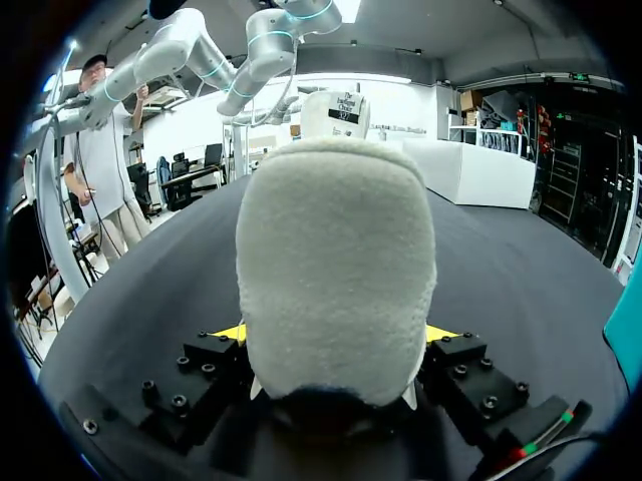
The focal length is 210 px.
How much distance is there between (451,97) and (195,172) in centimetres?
535.0

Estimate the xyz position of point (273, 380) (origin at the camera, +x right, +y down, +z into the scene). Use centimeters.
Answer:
(-2.0, 4.3, 5.5)

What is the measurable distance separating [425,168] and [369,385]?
0.600 metres

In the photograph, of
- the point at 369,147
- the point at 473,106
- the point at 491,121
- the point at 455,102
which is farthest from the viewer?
the point at 455,102

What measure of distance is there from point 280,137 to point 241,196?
4.330m

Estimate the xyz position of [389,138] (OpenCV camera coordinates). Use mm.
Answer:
(1031, -2079, 3587)

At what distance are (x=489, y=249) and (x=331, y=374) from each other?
28.6 centimetres

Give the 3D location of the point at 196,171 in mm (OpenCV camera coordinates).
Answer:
(-1442, -772, 1721)

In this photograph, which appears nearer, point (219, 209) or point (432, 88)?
point (219, 209)

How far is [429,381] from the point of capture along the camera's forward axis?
7.0cm

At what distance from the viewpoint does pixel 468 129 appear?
10.785ft

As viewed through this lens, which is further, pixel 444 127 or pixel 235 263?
pixel 444 127

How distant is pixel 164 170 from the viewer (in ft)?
6.370

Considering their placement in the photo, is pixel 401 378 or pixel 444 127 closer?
pixel 401 378

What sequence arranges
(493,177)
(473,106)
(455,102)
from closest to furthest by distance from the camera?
(493,177) < (473,106) < (455,102)

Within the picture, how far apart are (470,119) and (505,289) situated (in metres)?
4.782

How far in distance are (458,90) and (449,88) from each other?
0.228 metres

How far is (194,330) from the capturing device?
132mm

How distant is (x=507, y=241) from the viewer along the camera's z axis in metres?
0.258

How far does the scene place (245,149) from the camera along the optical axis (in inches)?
72.36

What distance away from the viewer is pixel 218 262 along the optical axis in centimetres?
22.4

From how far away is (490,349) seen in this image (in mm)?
111

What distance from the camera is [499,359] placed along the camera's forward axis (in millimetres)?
101
